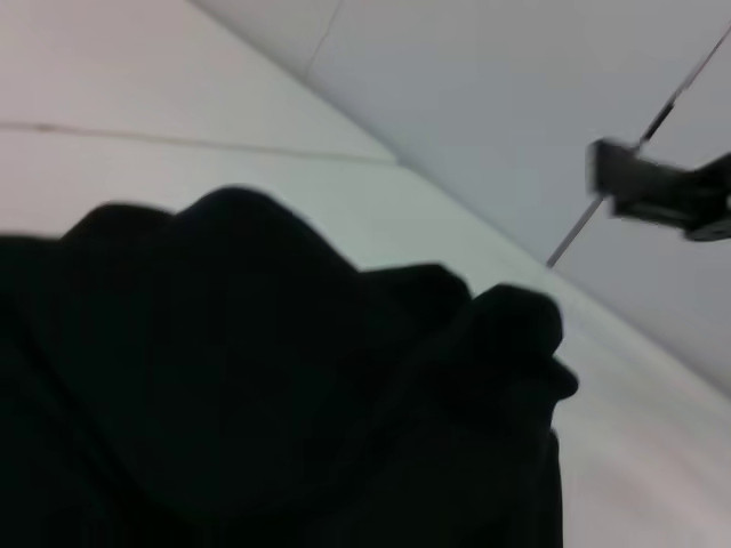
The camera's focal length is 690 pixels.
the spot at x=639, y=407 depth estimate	49.7 centimetres
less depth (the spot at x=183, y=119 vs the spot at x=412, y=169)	The spot at x=183, y=119
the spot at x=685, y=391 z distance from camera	59.0 centimetres
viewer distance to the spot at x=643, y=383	54.9 centimetres
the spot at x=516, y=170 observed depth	72.7 centimetres
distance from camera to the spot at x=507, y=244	71.6 centimetres
